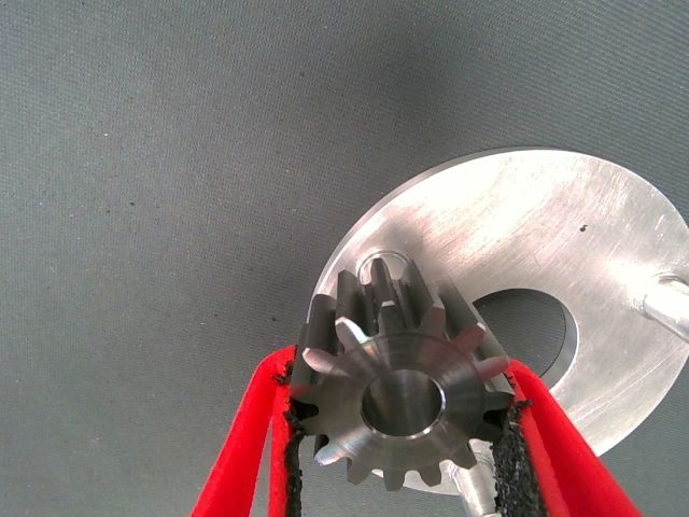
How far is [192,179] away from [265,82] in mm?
34

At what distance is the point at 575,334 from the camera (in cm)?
14.5

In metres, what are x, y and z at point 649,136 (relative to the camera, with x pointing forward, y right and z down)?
(0.126, 0.091, -0.039)

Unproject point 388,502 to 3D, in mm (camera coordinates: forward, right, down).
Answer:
(178, 16, 103)

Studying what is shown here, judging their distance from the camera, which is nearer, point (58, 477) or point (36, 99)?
point (36, 99)

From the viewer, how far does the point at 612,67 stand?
118 millimetres

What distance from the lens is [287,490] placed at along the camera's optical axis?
6.9cm

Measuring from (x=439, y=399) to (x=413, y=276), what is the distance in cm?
2.6

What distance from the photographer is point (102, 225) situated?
0.405 ft

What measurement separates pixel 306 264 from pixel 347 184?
28mm

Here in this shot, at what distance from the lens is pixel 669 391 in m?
0.164

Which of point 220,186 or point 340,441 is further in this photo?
point 220,186

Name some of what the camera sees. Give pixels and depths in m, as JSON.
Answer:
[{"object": "disc", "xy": [538, 226], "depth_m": 0.127}, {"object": "planetary gear", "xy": [401, 393], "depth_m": 0.076}]

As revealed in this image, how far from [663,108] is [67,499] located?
25.0cm

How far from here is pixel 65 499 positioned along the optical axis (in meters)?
0.162

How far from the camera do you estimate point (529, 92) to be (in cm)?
11.9

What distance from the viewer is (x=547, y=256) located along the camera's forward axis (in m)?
0.131

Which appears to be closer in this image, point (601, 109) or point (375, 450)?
point (375, 450)
